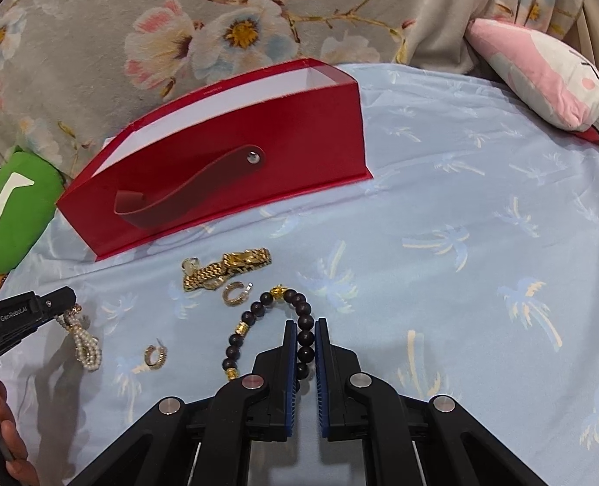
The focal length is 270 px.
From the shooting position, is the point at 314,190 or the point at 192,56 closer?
the point at 314,190

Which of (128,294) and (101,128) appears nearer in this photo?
(128,294)

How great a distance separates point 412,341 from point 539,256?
4.77 inches

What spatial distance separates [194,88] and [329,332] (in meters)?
0.583

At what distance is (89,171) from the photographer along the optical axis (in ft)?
0.882

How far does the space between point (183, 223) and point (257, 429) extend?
0.758 ft

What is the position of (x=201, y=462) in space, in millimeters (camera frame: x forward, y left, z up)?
(41, 22, -46)

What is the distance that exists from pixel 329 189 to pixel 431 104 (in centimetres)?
27.6

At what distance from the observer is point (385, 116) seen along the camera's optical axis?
1.145 feet

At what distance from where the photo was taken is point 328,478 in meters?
0.086

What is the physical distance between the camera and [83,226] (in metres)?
0.229

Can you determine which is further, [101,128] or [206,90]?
[101,128]

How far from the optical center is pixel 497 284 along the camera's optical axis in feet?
0.436

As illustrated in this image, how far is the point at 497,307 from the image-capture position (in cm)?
12.4

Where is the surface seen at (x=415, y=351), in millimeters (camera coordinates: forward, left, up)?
(122, -60, -55)

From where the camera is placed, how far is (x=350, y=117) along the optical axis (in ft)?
0.661

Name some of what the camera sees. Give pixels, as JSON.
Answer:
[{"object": "gold link bracelet", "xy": [231, 267]}, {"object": "pearl bracelet", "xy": [85, 347]}, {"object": "black bead bracelet", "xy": [257, 310]}, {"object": "floral fabric", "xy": [101, 58]}, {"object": "gold hoop earring", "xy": [235, 293]}]

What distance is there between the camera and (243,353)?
14.4cm
